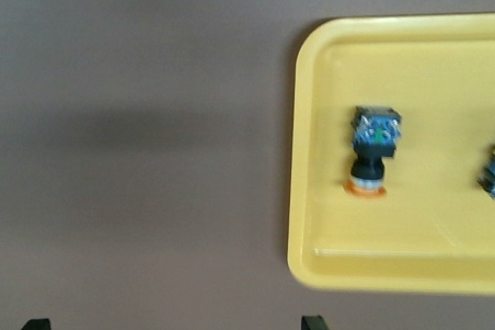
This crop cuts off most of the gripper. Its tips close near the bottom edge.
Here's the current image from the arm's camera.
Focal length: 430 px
Prompt: Say the move that gets the fingers lined up with the yellow tray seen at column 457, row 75.
Response: right: 228 mm / up: 118 mm

Prompt: How far does the TCP still need to travel forward to reach the level of the yellow tray?
Response: about 207 mm

